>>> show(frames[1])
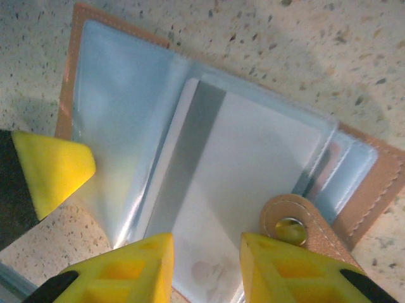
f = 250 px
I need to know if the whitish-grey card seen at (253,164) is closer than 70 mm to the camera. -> No.
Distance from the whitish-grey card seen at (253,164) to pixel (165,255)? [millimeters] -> About 44 mm.
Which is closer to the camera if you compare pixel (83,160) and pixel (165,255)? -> Pixel (165,255).
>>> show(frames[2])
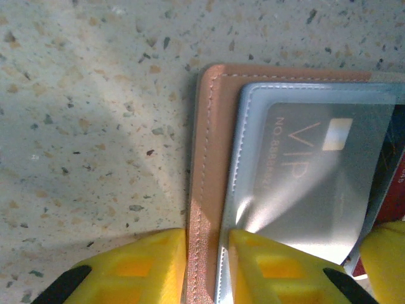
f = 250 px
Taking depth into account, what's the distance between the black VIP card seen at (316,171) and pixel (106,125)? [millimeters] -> About 70 mm.
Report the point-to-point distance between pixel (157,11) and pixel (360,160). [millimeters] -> About 83 mm.
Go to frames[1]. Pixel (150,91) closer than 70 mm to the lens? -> No.
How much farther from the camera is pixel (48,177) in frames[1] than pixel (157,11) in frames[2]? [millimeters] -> 35 mm.
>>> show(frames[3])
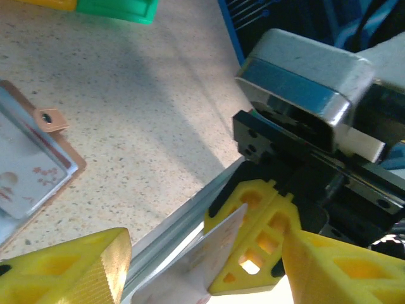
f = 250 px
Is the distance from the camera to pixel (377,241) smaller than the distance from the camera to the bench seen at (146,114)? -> Yes.
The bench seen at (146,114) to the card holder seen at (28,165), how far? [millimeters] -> About 169 mm.
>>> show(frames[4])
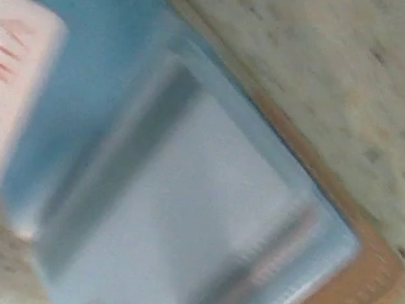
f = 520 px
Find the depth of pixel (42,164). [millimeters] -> About 174 mm.
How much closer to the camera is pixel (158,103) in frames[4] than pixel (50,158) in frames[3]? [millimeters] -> 82 mm.
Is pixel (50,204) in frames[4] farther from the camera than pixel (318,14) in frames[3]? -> No.
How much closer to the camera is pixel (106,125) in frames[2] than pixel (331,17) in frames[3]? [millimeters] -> 534 mm.
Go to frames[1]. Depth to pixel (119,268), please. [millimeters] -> About 71 mm.
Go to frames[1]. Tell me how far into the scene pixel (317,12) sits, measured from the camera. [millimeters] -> About 86 mm.
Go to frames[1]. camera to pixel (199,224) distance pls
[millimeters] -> About 103 mm.
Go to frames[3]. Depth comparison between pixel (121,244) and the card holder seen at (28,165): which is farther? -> The card holder seen at (28,165).
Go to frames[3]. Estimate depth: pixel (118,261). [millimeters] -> About 82 mm.
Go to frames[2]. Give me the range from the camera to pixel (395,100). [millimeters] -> About 86 mm.
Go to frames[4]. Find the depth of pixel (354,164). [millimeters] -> About 119 mm.
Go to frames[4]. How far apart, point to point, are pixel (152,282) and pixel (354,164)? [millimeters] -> About 62 mm.
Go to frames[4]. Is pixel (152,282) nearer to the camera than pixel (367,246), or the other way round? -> Pixel (367,246).
